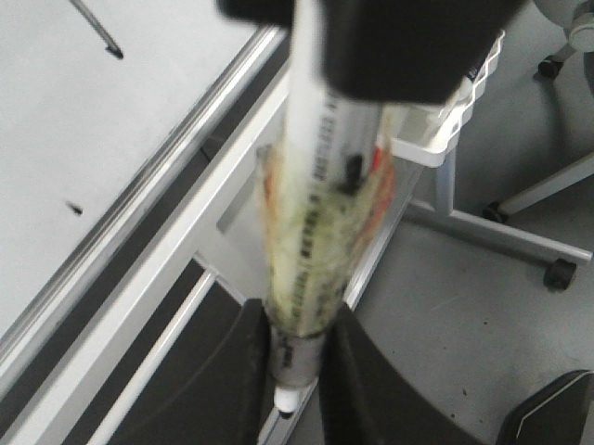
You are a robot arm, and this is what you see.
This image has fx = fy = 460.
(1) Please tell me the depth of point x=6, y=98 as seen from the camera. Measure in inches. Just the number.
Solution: 6.8
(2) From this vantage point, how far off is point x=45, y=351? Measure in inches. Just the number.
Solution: 8.7
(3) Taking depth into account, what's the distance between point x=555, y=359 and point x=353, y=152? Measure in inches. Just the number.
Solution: 39.0
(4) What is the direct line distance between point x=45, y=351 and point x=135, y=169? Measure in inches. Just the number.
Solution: 3.8
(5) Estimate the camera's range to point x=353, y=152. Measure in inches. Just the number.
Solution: 2.7
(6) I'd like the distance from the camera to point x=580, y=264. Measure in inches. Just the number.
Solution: 36.8
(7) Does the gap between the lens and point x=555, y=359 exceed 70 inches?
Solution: Nope.
